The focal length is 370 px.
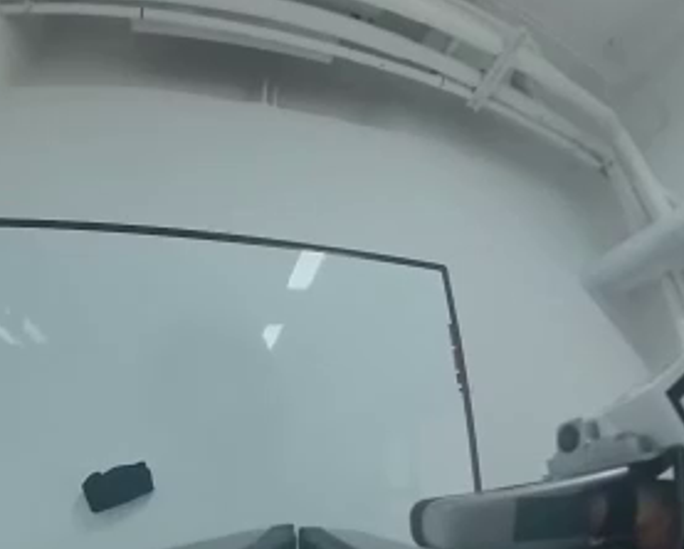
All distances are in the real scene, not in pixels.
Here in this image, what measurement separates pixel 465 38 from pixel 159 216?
142.4 cm

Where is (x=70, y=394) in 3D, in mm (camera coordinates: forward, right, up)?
(542, -490, -203)

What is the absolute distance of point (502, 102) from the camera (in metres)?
1.735

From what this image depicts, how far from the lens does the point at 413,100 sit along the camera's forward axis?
79.69 inches

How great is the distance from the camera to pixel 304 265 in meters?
0.863

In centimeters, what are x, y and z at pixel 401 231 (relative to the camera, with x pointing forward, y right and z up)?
(145.7, 22.8, 16.9)

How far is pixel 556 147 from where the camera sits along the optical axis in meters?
2.414

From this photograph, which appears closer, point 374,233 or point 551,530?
point 551,530

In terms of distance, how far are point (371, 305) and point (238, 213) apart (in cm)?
61.1

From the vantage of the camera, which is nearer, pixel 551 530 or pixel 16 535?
pixel 551 530

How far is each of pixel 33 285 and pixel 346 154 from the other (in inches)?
49.87

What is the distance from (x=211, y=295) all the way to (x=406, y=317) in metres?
0.457

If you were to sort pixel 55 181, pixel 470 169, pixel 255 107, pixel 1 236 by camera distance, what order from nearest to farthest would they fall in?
pixel 1 236 < pixel 55 181 < pixel 255 107 < pixel 470 169

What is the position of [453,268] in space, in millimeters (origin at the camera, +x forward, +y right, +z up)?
(1465, 436, 30)

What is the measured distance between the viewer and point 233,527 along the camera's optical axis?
0.534m

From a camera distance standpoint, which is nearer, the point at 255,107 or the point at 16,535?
the point at 16,535

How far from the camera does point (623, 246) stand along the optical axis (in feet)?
5.403

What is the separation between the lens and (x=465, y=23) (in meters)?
1.442

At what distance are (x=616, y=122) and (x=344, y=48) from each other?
4.692ft

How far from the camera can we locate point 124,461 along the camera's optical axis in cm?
52.3

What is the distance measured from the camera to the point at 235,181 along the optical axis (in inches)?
50.95

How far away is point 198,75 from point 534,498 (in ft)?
6.127

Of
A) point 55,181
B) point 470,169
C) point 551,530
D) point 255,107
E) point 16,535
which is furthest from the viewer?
point 470,169
